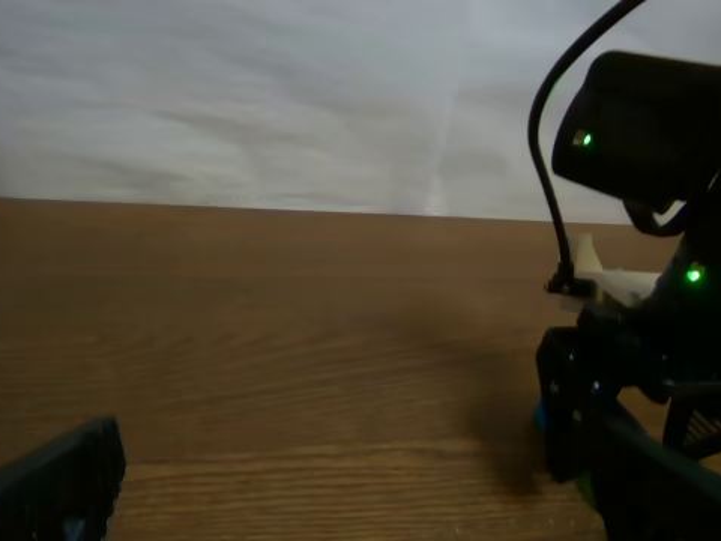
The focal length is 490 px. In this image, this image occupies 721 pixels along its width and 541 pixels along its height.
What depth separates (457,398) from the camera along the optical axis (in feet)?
1.221

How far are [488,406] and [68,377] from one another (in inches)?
12.05

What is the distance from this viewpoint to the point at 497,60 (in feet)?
1.951

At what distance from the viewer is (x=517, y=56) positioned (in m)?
0.596

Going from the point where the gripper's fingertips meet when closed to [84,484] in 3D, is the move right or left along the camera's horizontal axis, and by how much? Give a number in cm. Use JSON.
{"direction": "left", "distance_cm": 4.8}

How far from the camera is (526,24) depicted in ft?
1.897

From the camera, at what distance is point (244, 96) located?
1.843 feet

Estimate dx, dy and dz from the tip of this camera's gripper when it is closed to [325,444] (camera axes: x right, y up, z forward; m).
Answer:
(-0.022, -0.078, 0.222)

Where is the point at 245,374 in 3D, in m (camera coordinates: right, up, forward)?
(-0.086, -0.078, 0.364)

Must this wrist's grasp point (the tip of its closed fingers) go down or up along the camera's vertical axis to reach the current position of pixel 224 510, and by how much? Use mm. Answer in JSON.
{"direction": "down", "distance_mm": 98}

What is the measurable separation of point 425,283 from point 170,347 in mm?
266

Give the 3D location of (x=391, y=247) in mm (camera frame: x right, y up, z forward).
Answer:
(37, 28, 584)

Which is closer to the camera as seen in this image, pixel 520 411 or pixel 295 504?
pixel 295 504

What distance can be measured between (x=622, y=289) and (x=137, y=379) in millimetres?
326

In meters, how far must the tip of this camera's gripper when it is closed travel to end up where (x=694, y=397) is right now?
0.200

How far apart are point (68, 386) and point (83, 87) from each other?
358 millimetres

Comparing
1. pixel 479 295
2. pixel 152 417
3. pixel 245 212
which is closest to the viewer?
pixel 152 417

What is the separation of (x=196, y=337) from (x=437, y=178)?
40.2 centimetres

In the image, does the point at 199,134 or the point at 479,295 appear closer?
the point at 479,295

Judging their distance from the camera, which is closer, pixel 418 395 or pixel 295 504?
pixel 295 504

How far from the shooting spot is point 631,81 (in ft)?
0.669

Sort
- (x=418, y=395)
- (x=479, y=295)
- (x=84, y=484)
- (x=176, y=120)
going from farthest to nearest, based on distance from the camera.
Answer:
(x=176, y=120)
(x=479, y=295)
(x=418, y=395)
(x=84, y=484)

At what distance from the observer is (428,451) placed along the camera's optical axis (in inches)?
12.76

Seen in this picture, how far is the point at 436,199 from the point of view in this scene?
67.8cm

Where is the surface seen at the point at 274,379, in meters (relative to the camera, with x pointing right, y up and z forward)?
(-0.065, -0.081, 0.363)

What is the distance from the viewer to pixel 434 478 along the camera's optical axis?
30.7 centimetres

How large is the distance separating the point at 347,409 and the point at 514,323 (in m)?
0.210
